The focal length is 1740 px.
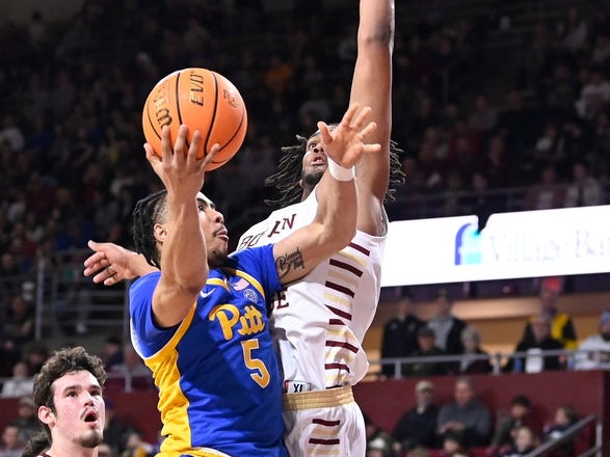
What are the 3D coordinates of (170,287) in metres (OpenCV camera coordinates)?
(-0.38, 0.16, 4.90)

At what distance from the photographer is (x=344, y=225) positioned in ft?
16.6

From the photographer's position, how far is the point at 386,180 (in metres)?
5.57

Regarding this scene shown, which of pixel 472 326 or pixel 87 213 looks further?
pixel 87 213

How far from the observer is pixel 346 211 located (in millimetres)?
5026

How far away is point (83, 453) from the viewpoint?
613cm

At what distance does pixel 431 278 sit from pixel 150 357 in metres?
12.0

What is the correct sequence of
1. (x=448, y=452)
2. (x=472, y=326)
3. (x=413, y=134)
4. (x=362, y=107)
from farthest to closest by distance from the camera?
1. (x=413, y=134)
2. (x=472, y=326)
3. (x=448, y=452)
4. (x=362, y=107)

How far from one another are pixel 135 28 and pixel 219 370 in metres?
19.7

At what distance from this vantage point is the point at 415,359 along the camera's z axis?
15195 mm

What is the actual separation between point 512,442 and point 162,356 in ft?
29.8

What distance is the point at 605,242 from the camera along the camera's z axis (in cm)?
1607

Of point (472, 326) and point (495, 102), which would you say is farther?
point (495, 102)

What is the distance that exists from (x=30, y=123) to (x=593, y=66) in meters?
8.12

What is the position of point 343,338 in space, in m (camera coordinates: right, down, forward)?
(0.12, 0.35, 5.50)

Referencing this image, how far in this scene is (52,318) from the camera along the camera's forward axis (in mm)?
19343

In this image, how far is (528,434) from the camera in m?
13.7

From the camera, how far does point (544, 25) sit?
67.4 feet

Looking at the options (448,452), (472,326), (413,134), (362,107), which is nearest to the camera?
(362,107)

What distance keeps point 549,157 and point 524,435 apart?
4.80 m

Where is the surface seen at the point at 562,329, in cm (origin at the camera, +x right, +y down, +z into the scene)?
(226, 89, 1525)

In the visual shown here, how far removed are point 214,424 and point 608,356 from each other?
32.1 feet

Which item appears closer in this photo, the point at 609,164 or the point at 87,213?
the point at 609,164
